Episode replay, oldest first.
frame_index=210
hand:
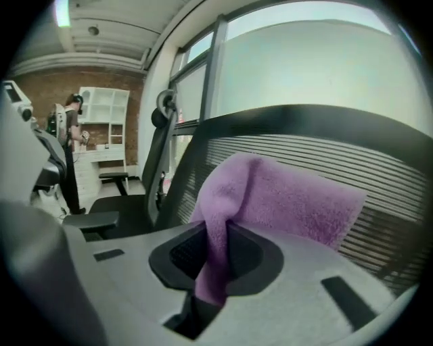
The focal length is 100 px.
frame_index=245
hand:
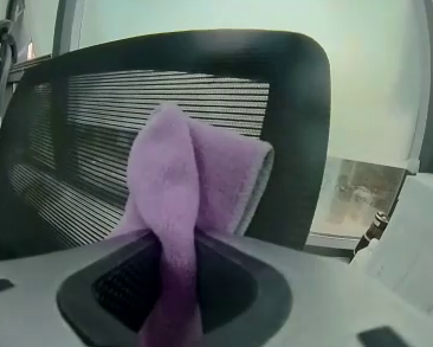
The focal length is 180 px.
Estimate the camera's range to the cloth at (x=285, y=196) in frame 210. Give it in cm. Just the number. 9.4
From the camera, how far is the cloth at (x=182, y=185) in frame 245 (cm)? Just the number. 10.0
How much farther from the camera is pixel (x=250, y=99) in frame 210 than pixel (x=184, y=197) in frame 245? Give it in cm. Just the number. 50.1
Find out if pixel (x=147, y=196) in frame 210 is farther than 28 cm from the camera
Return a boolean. True
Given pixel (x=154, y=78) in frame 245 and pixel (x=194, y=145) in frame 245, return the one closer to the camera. pixel (x=194, y=145) in frame 245
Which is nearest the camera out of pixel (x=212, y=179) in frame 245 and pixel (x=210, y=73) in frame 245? pixel (x=212, y=179) in frame 245
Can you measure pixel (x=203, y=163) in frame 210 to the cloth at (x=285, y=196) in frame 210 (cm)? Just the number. 13.8
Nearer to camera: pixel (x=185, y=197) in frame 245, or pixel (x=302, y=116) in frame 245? pixel (x=185, y=197) in frame 245
